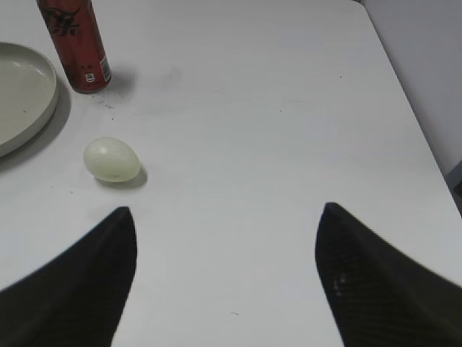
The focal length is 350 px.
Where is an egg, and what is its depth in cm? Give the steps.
Location: (110, 159)
Edge pixels: (84, 159), (138, 159)
Size in the image = 138 − 84 = 54 px
True size ≈ 5.3 cm
Depth = focal length × true size / size in the image = 350 × 5.3 / 54 = 34.4 cm
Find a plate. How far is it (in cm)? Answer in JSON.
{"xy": [27, 74], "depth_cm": 45.9}
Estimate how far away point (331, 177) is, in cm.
39.8
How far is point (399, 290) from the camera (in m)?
0.073
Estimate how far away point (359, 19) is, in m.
0.587
